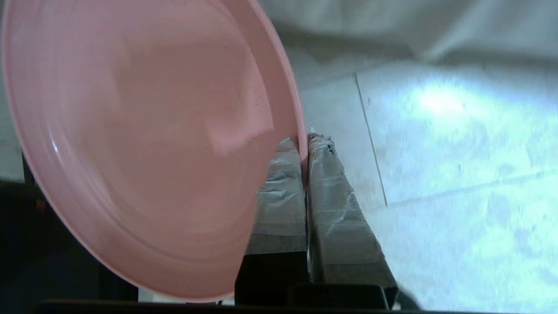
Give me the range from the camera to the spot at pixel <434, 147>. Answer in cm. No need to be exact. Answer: 63 centimetres.
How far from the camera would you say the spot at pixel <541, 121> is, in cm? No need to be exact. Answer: 58 centimetres.
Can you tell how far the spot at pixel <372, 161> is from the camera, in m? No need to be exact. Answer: 0.66 metres.
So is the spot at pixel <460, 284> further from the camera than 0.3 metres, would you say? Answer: Yes.
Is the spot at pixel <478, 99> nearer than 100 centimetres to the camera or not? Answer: Yes.
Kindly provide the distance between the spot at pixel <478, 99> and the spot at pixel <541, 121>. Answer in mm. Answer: 135 millimetres.
